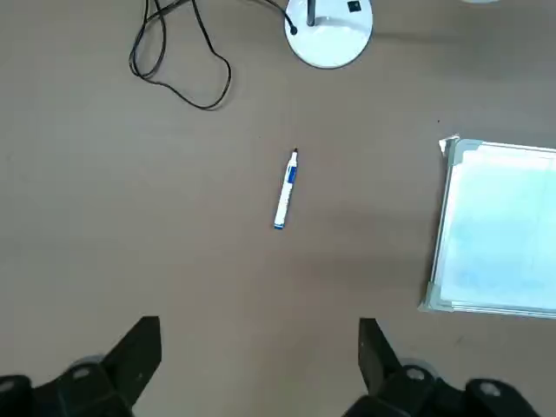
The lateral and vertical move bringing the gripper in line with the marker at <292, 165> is 2.2 centimetres right and 7.8 centimetres up.
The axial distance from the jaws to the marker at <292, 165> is 40.8 centimetres.
